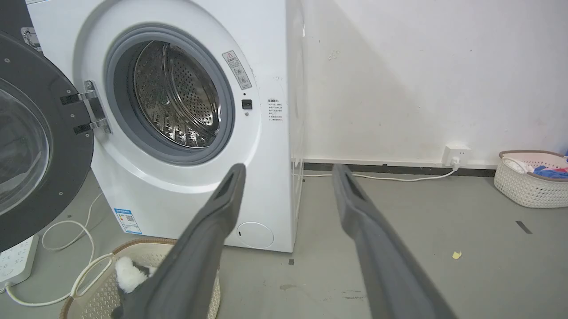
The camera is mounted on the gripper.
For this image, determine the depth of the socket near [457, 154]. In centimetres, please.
Around 94 centimetres
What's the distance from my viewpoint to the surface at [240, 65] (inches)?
Around 18 inches
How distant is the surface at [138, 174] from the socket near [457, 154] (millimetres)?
Around 1223 millimetres
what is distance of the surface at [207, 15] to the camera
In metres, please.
Around 0.41 metres
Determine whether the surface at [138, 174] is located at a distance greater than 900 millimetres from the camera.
No
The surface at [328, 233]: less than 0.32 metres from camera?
No
